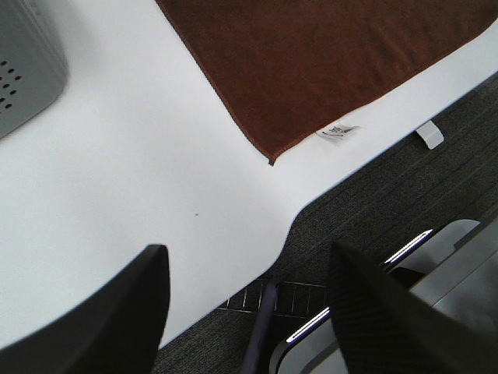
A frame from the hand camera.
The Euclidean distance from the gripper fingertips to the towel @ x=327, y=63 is 11.8 inches.
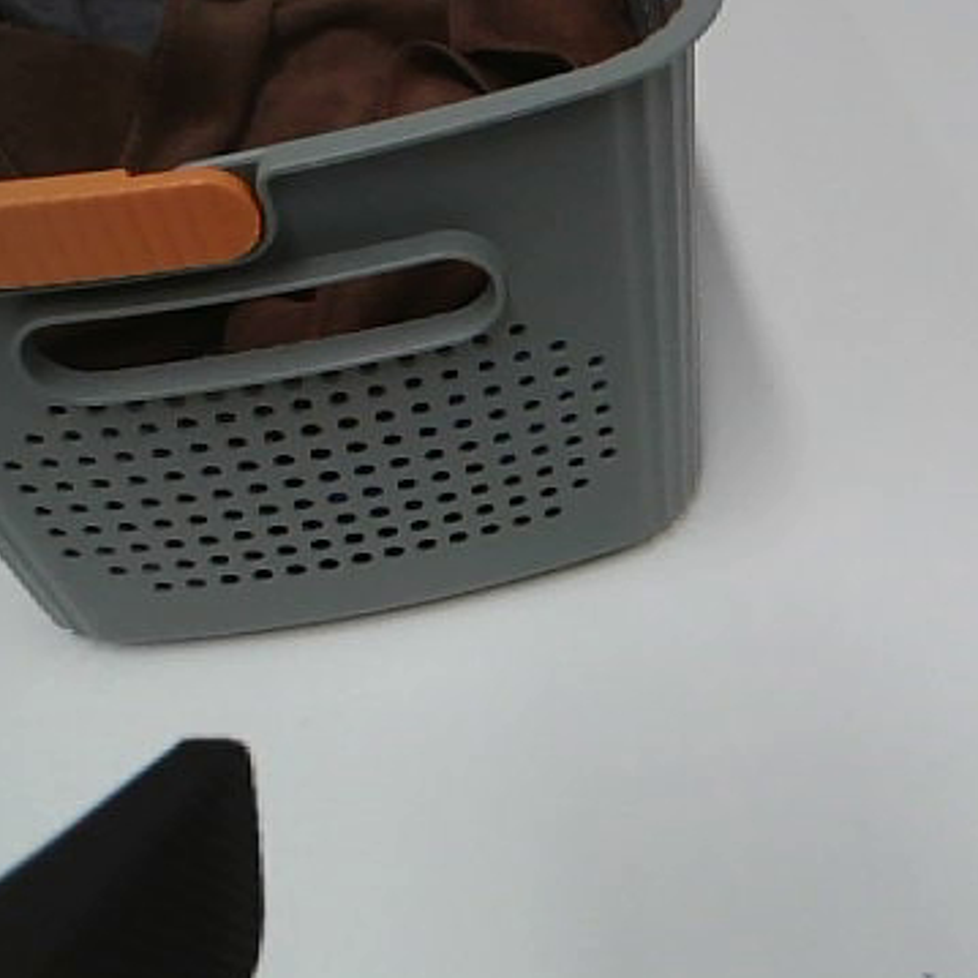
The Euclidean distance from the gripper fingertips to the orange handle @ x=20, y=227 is 9.5 inches.
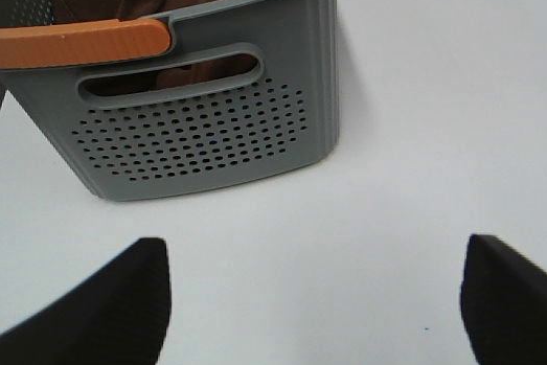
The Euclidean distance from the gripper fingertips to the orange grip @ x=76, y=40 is 9.5 inches.
